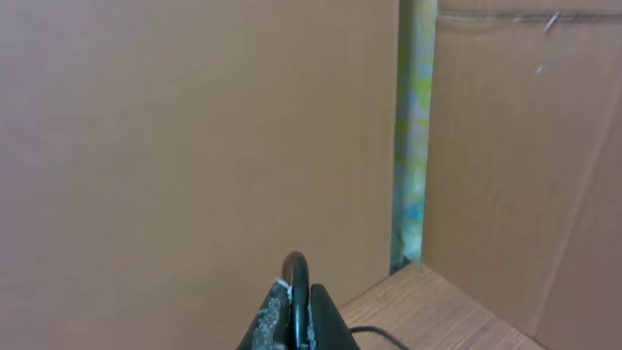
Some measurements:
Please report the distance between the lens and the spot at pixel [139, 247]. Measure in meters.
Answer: Roughly 0.352 m from the viewpoint.
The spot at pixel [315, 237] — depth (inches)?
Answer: Roughly 19.4 in from the viewpoint.
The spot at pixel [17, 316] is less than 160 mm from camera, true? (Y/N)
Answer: N.
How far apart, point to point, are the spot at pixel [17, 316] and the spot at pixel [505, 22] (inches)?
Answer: Somewhere around 22.7 in.
